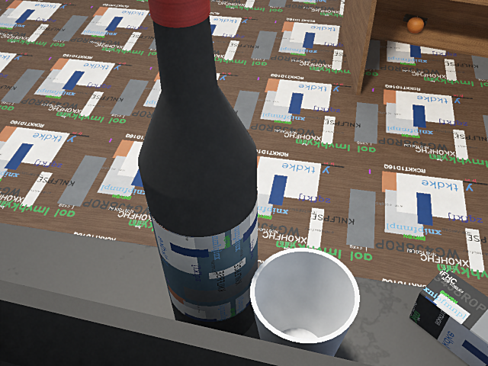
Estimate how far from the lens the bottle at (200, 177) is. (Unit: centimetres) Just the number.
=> 29.5
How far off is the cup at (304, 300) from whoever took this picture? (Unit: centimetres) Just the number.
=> 41.4
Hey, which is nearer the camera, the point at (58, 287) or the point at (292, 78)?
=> point at (58, 287)
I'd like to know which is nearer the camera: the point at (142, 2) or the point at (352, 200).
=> point at (352, 200)
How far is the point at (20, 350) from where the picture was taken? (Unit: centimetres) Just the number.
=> 39.5
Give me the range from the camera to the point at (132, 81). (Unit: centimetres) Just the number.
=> 181.9
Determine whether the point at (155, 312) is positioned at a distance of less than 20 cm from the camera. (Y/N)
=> N
